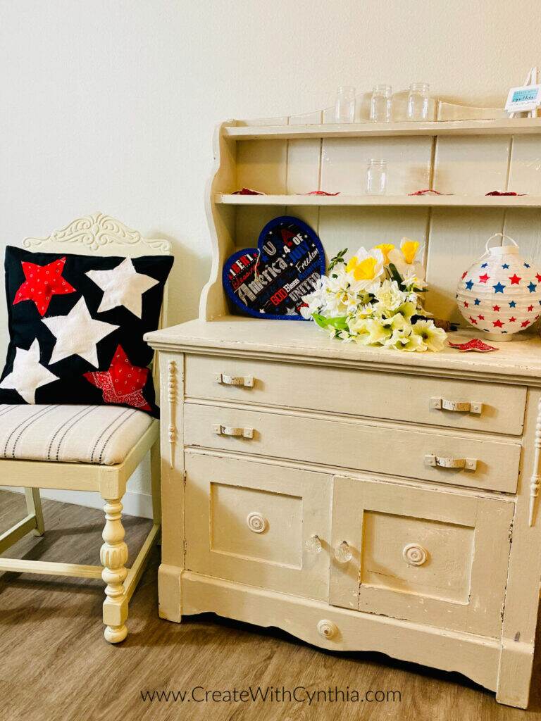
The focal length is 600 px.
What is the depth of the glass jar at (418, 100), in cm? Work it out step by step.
Endpoints: (419, 83), (417, 121)
Real size ≈ 9.9 cm
Size in the image = √((419 - 417)² + (121 - 83)²) = 38 px
Depth = focal length · real size / size in the image = 600 · 9.9 / 38 = 156.3 cm
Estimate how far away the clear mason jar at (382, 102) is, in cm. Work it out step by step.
Endpoints: (381, 85), (380, 122)
Real size ≈ 9.9 cm
Size in the image = √((381 - 380)² + (122 - 85)²) = 37 px
Depth = focal length · real size / size in the image = 600 · 9.9 / 37 = 160.5 cm
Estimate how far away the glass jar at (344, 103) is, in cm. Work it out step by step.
Endpoints: (346, 87), (344, 123)
Real size ≈ 9.9 cm
Size in the image = √((346 - 344)² + (123 - 87)²) = 36 px
Depth = focal length · real size / size in the image = 600 · 9.9 / 36 = 165.0 cm
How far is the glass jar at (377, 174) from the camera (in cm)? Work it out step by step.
Endpoints: (377, 159), (375, 194)
Real size ≈ 9.8 cm
Size in the image = √((377 - 375)² + (194 - 159)²) = 35 px
Depth = focal length · real size / size in the image = 600 · 9.8 / 35 = 168.0 cm
